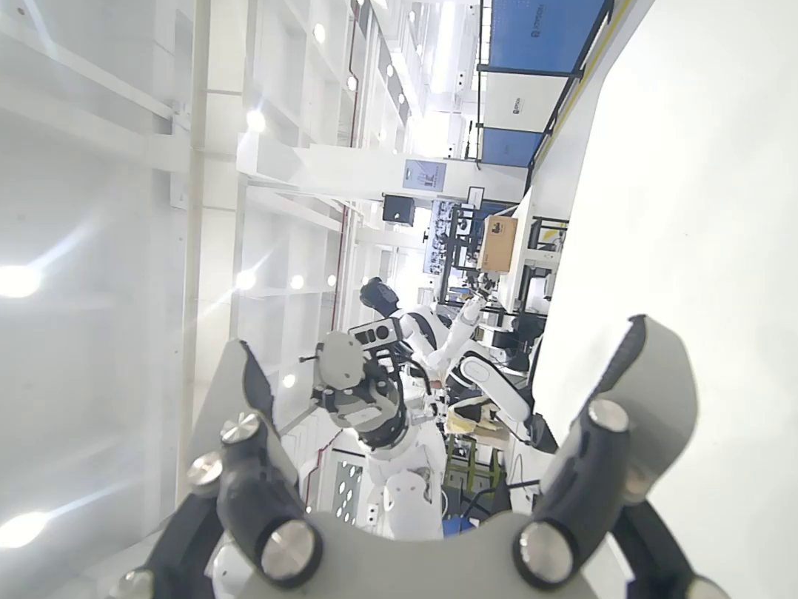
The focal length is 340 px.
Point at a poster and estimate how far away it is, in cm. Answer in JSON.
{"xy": [420, 173], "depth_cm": 514.3}
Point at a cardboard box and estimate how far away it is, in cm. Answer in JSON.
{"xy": [500, 232], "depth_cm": 166.5}
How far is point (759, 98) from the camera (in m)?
0.211
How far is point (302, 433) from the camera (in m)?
5.663
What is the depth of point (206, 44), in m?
4.273
